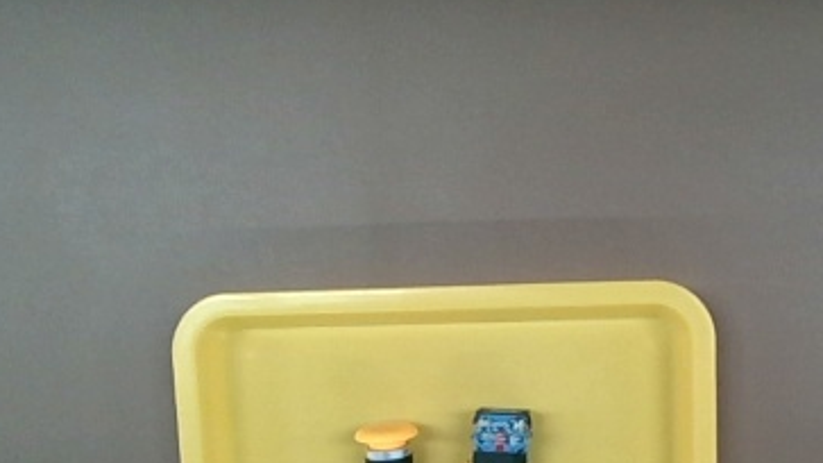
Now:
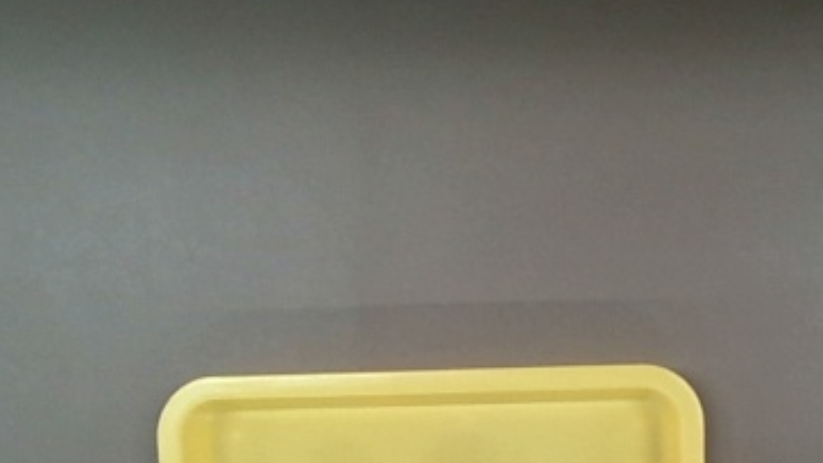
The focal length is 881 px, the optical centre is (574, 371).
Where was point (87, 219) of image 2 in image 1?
[97, 137]
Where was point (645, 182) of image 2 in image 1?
[657, 97]
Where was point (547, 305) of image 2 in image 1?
[559, 222]
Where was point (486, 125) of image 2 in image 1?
[496, 40]
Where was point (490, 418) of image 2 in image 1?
[502, 336]
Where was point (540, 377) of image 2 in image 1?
[552, 293]
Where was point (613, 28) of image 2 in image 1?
out of view
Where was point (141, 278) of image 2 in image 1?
[153, 196]
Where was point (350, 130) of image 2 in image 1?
[359, 45]
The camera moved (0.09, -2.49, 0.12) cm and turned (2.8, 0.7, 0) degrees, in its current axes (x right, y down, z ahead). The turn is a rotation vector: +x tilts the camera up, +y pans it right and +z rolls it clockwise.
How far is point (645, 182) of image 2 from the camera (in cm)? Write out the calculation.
In image 1: (657, 97)
Lens distortion: small
Without the rotation = (657, 97) rotated by (-2.8, -0.7, 0) degrees = (645, 144)
Shift in y = 144 - 182 = -38 px
Pixels from centre = 144 - 371 = -227 px
Depth = (focal length * move down - pixels from centre * move ahead) / shift = (881 * (-2.49) - (-227) * 0.12) / (-38) = (-2193.69 - (-27.24)) / (-38) = -2166.45 / (-38) = 57.0 cm
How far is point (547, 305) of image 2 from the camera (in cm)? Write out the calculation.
In image 1: (559, 222)
Lens distortion: small
Without the rotation = (559, 222) rotated by (-2.8, -0.7, 0) degrees = (548, 266)
Shift in y = 266 - 305 = -39 px
Pixels from centre = 266 - 371 = -105 px
Depth = (focal length * move down - pixels from centre * move ahead) / shift = (881 * (-2.49) - (-105) * 0.12) / (-39) = (-2193.69 - (-12.6)) / (-39) = -2181.09 / (-39) = 55.9 cm
